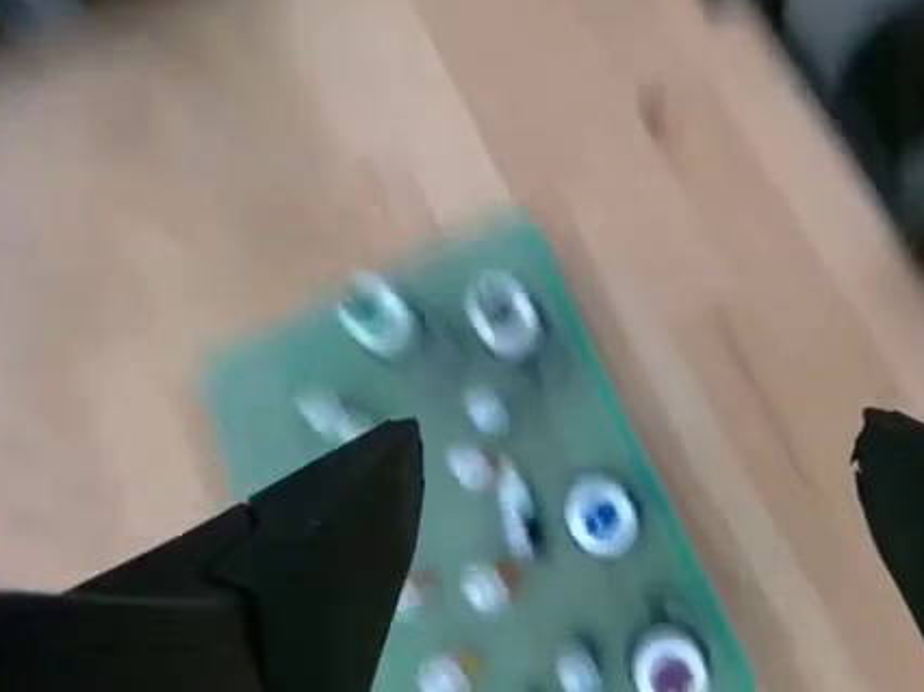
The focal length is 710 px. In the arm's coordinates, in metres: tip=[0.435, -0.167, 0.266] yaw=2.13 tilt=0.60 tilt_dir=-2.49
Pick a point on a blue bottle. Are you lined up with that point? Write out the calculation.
Blue bottle: at (601, 515)
Going straight down, the gripper lands at: (624, 470)
Offset right in the picture ~ -0.012 m
Offset up in the picture ~ -0.023 m
Picture right, in the arm's axes = (cos(yaw), sin(yaw)) = (cos(2.13), sin(2.13)) = (-0.531, 0.848)
Picture up, in the arm's axes = (-sin(yaw), cos(yaw)) = (-0.848, -0.531)
Move = offset right * picture right + offset up * picture up = -0.012 * (-0.531, 0.848) + (-0.023) * (-0.848, -0.531) = (0.026, 0.002) m
New position = tip + move = (0.435, -0.167) + (0.026, 0.002) = (0.461, -0.165) m
Length of the move = sqrt(0.026**2 + 0.002**2) = 0.026 m
Lined up (within 0.02 m)? 0.026 >= 0.02, so no
